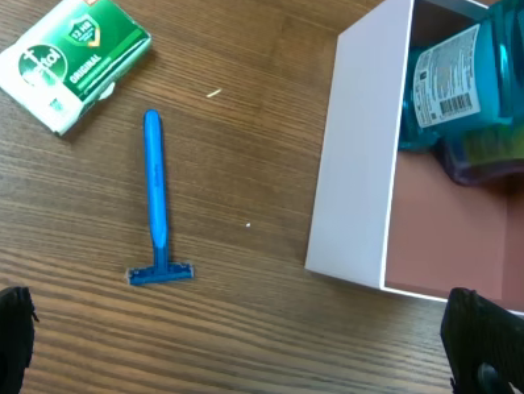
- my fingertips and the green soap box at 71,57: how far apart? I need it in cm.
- Roughly 21.5 centimetres.
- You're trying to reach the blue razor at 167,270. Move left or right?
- Left.
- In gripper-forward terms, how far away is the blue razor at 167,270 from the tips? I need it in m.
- Roughly 0.146 metres.
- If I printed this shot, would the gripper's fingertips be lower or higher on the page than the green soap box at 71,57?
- Lower.
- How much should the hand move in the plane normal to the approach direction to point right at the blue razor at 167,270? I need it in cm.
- Left 4.6 centimetres; down 11.6 centimetres.
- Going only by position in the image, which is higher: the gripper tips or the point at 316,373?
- The gripper tips.
